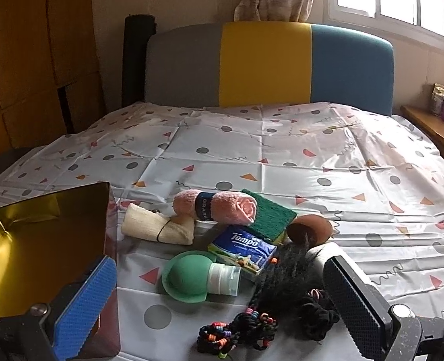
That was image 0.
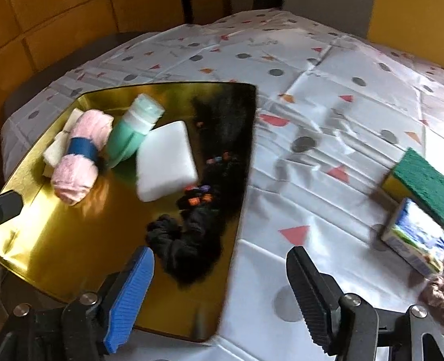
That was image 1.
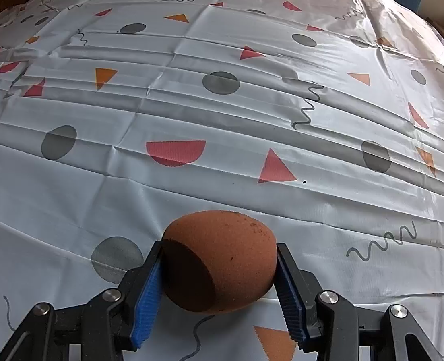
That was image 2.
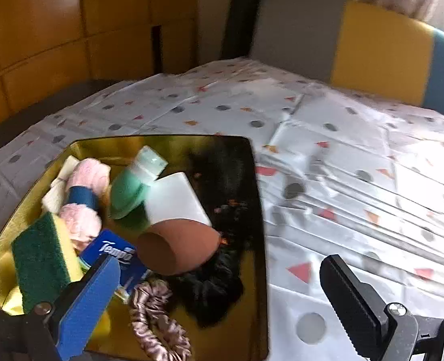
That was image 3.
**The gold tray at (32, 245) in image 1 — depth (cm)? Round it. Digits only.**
22

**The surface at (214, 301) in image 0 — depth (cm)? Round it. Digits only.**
26

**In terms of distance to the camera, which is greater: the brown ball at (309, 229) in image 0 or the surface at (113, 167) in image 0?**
surface at (113, 167) in image 0

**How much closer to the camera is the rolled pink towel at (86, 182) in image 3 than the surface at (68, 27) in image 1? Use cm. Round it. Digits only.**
40

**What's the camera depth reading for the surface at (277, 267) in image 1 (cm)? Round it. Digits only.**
19

